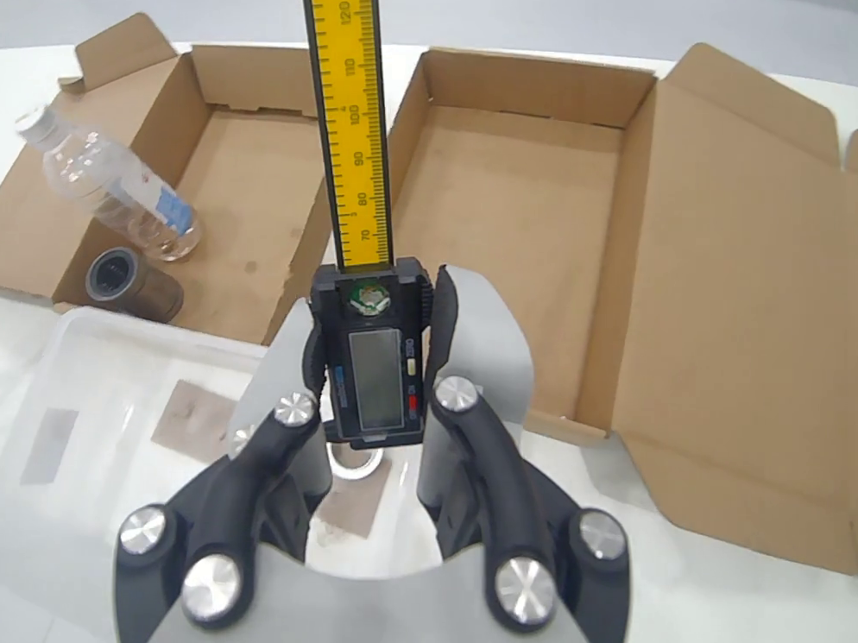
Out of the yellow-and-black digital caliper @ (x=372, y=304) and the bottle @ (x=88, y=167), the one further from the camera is the bottle.
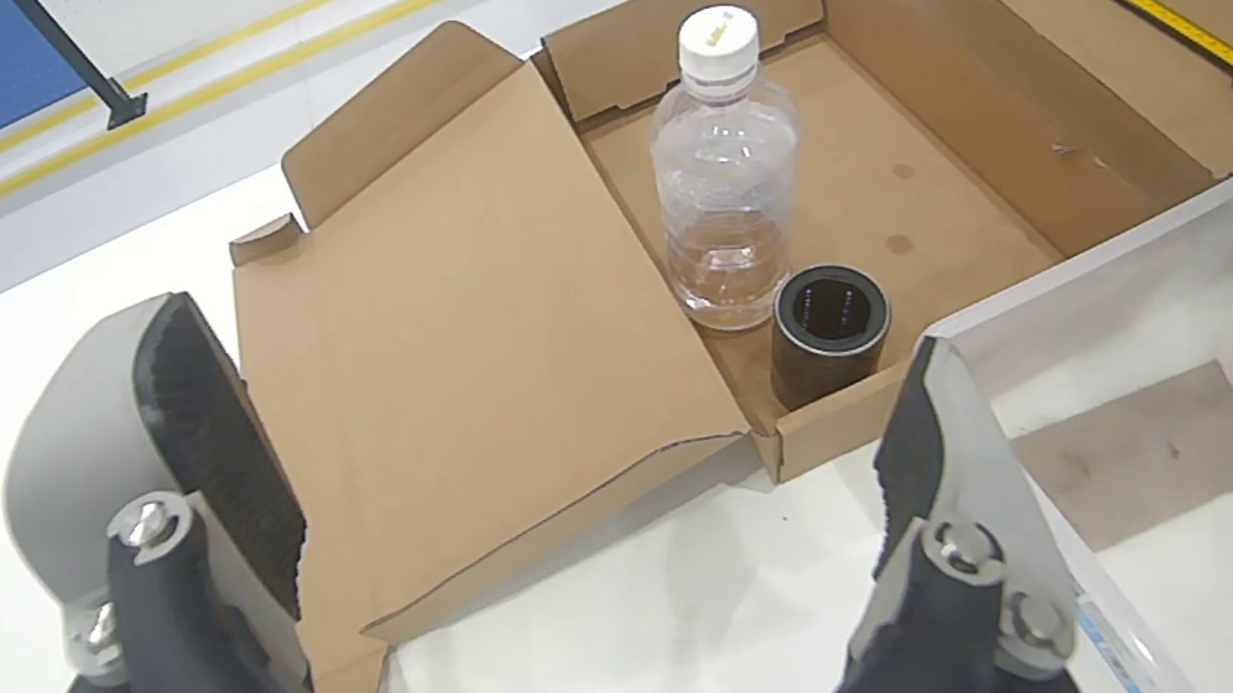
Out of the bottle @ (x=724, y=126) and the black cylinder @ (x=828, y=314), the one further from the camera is the black cylinder.
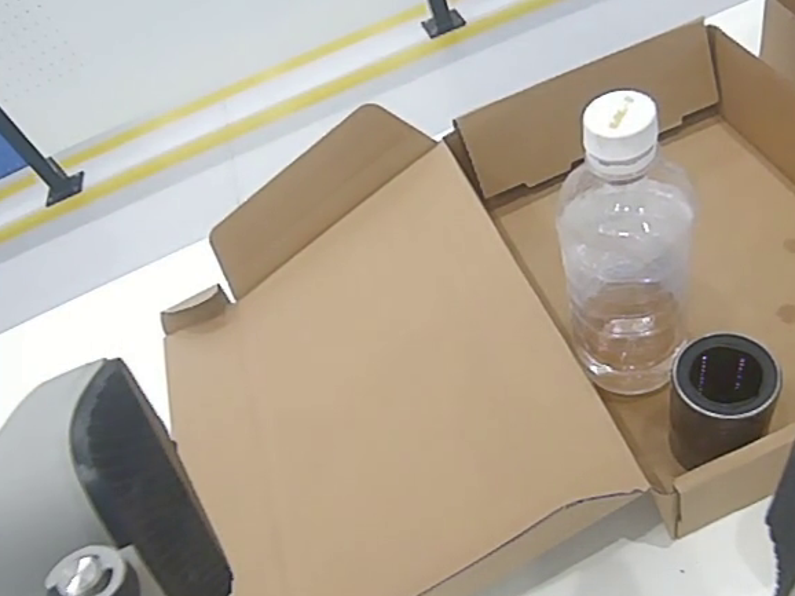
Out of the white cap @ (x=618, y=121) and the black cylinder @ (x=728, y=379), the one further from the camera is the black cylinder.
